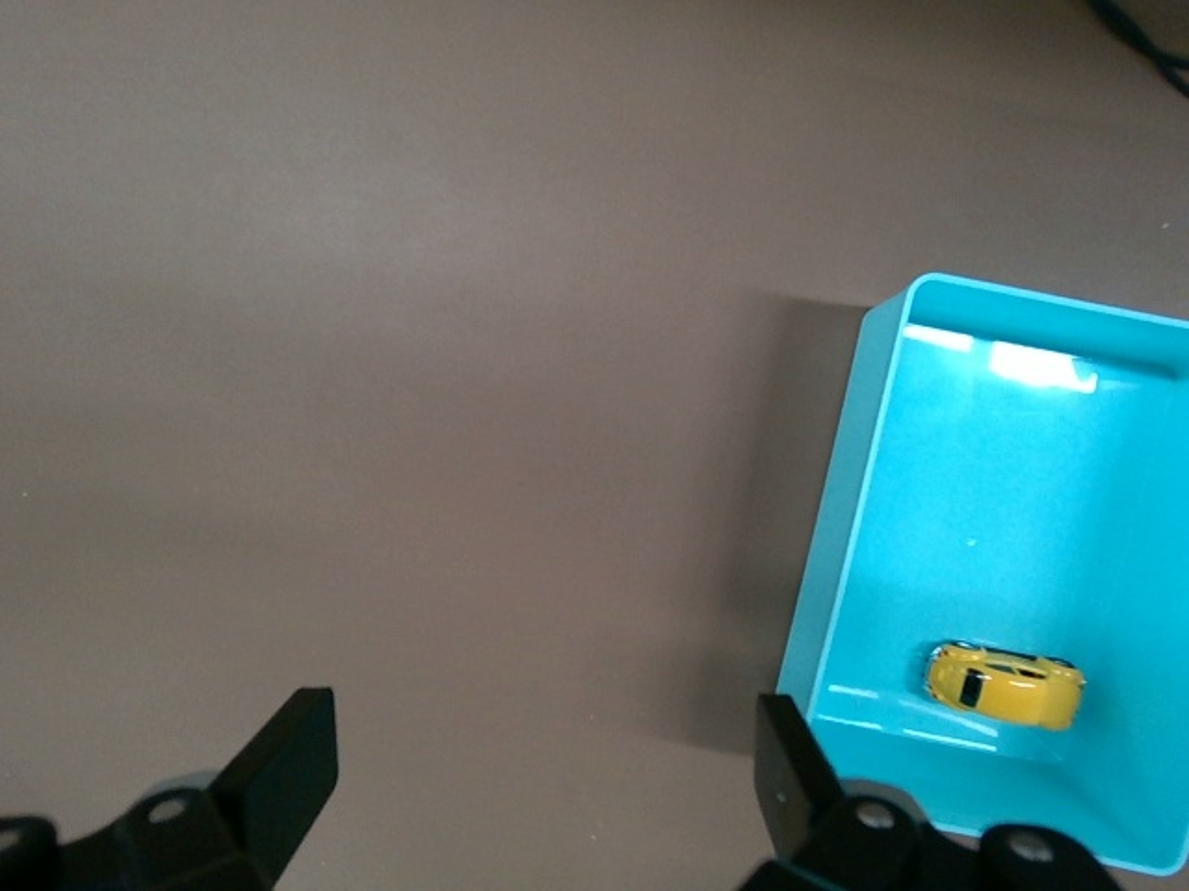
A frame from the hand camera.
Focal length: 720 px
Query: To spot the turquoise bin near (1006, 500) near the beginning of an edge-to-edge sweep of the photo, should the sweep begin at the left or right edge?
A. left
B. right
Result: B
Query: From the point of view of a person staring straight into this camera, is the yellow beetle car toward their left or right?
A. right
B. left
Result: B
